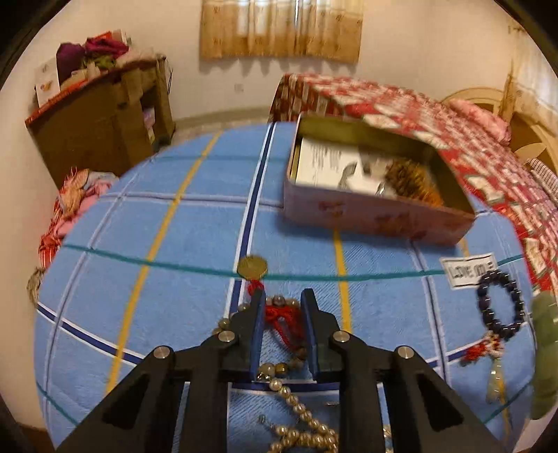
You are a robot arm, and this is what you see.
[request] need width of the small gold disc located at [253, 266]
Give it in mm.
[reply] 23 mm
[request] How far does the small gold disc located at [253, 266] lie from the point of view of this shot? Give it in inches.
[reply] 6.3 in
